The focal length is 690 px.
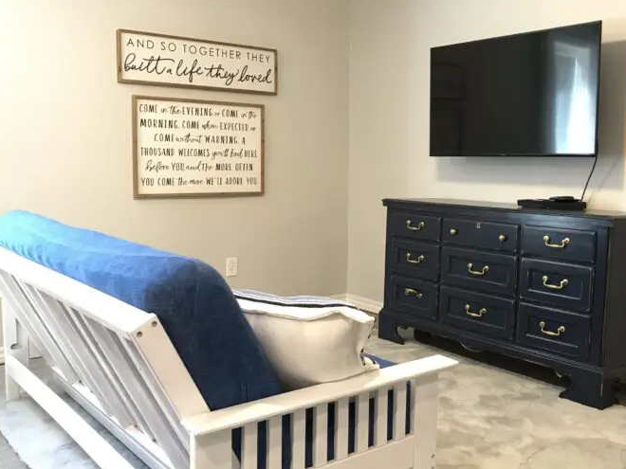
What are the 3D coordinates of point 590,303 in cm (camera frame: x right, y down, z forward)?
(121, 30, 293)

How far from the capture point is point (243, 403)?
1.54 m

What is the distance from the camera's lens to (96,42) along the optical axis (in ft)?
12.6

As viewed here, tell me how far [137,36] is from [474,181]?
6.95ft

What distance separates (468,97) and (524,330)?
135cm

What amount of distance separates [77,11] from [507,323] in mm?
2790

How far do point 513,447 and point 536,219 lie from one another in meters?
1.09

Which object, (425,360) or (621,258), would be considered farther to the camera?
(621,258)

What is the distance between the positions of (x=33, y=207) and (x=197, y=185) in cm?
94

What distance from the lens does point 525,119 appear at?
348 cm

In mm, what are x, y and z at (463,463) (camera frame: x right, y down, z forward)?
(531, 810, 2398)

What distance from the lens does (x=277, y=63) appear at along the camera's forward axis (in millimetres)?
4497

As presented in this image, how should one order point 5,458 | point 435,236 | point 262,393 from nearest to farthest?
point 262,393 → point 5,458 → point 435,236

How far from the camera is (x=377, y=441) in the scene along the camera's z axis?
178 cm

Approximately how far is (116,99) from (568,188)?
8.28 ft

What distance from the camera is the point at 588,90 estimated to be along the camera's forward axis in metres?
3.16

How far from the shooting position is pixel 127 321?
4.57 feet

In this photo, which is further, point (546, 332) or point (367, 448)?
point (546, 332)

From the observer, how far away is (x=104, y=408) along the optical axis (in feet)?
7.52

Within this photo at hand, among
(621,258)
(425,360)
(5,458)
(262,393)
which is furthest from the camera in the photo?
(621,258)

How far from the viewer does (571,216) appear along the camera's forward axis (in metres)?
2.97

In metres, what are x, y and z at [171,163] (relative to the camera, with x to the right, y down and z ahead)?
(-0.84, -0.42, 4.10)
